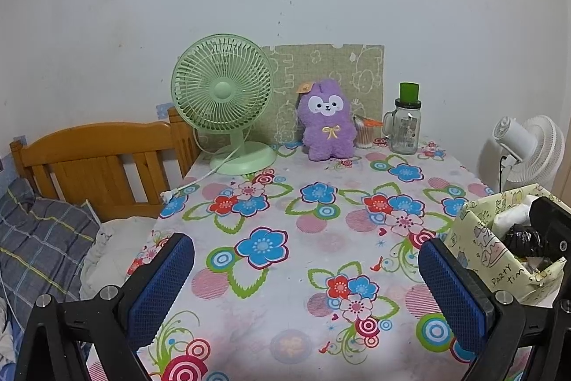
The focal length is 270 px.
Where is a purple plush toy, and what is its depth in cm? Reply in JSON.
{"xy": [324, 109], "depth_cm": 67.8}
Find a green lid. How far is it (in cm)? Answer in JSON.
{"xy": [407, 89], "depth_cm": 63.9}
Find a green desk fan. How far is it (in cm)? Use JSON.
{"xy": [222, 77], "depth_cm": 49.9}
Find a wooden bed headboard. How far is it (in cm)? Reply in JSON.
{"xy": [85, 161], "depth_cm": 71.8}
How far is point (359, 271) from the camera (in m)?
0.348
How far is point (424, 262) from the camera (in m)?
0.102
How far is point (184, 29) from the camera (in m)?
0.644
